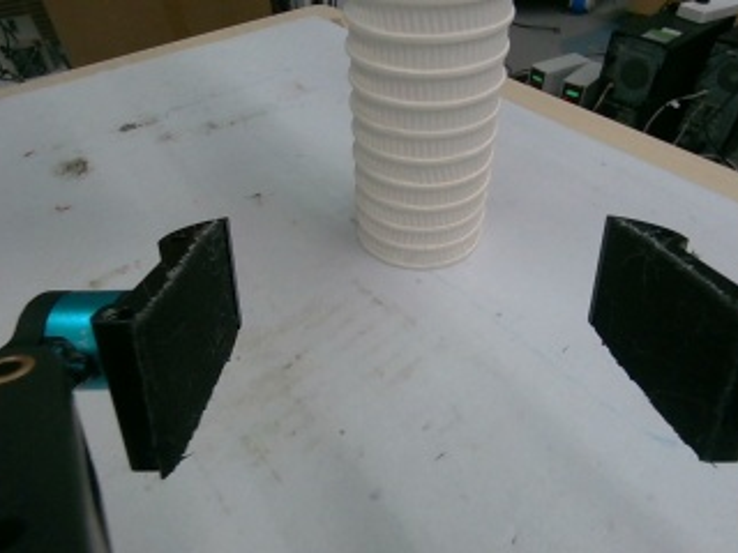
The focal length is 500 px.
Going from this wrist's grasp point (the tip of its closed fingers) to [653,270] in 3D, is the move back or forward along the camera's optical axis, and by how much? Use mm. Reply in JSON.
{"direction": "back", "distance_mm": 23}

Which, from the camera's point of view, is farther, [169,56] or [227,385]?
[169,56]

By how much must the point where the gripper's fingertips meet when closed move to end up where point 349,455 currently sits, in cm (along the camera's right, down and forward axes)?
(-1.9, 7.2, 10.6)

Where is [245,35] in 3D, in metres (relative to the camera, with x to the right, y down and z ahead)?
(-0.145, -0.285, 0.591)

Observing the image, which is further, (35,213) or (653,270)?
(35,213)

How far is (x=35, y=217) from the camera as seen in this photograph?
349mm

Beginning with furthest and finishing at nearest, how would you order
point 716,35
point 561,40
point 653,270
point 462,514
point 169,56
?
point 561,40, point 716,35, point 169,56, point 462,514, point 653,270

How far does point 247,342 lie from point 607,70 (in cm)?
153.2

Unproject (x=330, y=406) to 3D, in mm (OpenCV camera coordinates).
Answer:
(-18, 61, 236)

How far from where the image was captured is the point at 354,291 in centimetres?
28.9

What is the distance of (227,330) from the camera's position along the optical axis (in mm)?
108

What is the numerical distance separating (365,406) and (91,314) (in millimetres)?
170

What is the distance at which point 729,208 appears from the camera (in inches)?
13.11

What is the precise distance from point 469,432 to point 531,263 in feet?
0.396

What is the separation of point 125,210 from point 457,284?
0.772 feet

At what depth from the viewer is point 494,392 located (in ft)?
0.784

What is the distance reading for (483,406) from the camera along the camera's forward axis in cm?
23.4

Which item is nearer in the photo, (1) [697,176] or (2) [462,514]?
(2) [462,514]

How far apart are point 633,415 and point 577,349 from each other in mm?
41

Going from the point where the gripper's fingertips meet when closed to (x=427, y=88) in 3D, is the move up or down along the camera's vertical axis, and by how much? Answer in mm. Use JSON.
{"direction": "up", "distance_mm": 91}

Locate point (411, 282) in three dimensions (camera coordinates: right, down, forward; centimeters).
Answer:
(2.5, 0.3, 29.3)

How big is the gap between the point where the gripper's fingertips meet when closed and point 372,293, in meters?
0.175

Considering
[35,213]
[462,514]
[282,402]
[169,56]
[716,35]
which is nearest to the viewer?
[462,514]

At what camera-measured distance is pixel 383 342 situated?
262 mm

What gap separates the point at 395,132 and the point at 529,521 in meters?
0.180

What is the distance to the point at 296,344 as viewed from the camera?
10.33 inches

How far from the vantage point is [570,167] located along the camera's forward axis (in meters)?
0.374
